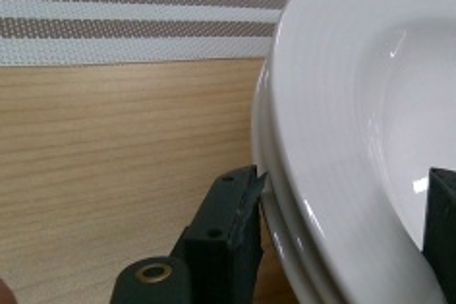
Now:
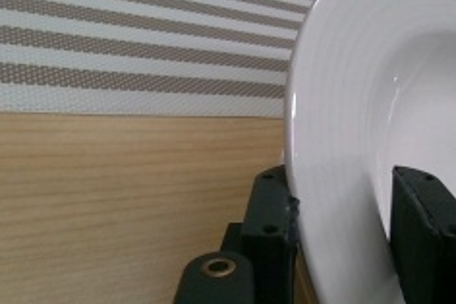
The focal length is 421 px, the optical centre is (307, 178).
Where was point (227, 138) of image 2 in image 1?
[215, 81]
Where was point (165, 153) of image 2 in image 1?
[147, 101]
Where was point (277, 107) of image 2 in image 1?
[270, 46]
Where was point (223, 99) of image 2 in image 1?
[209, 41]
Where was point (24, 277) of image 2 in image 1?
out of view
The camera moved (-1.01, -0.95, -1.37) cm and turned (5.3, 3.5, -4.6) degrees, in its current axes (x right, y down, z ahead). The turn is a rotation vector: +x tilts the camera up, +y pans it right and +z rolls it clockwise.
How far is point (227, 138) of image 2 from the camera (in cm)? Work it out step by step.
In image 1: (215, 81)
Lens distortion: small
With the camera's turn undone = (215, 81) rotated by (-5.3, -3.5, 4.6) degrees = (196, 112)
Parallax in x = 196 - 227 = -31 px
Pixels from centre = 196 - 307 = -111 px
Depth = (focal length * move right - pixels from centre * move ahead) / parallax = (421 * (-1.01) - (-111) * (-1.37)) / (-31) = (-425.21 - 152.07) / (-31) = -577.28 / (-31) = 18.6 cm
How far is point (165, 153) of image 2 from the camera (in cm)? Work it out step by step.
In image 1: (147, 101)
Lens distortion: small
With the camera's turn undone = (147, 101) rotated by (-5.3, -3.5, 4.6) degrees = (125, 126)
Parallax in x = 125 - 165 = -40 px
Pixels from centre = 125 - 307 = -182 px
Depth = (focal length * move right - pixels from centre * move ahead) / parallax = (421 * (-1.01) - (-182) * (-1.37)) / (-40) = (-425.21 - 249.34) / (-40) = -674.55 / (-40) = 16.9 cm
